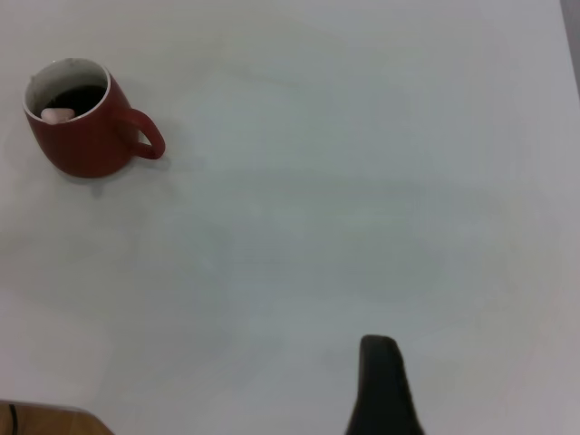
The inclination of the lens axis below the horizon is 61 degrees.
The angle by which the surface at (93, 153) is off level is 90 degrees.
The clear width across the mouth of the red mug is 8 cm.
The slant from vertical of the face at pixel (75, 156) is 1 degree.
